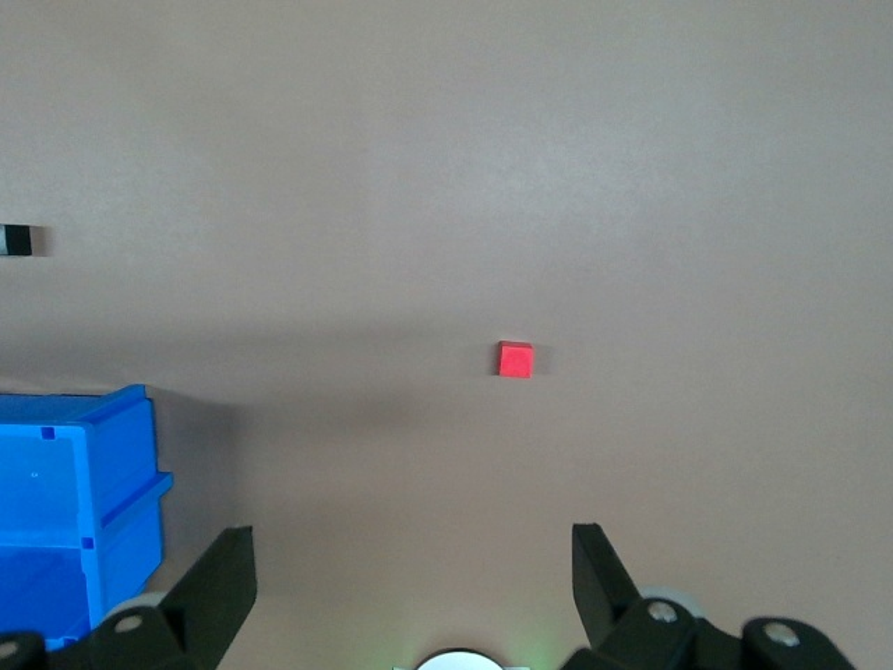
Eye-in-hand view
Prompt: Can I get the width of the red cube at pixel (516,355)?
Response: That'd be about 38 millimetres.

